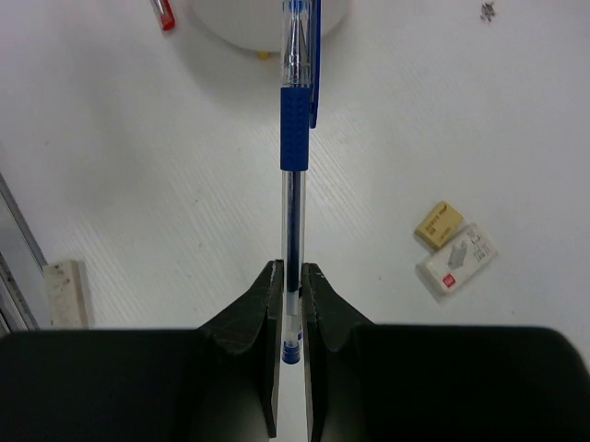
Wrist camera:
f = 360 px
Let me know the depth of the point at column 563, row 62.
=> 32.5 cm
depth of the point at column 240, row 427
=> 6.4 cm
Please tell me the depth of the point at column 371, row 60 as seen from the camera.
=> 31.6 cm
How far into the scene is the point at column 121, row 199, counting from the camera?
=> 28.5 cm
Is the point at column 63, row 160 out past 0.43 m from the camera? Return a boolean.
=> false
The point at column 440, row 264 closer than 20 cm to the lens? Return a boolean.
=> false
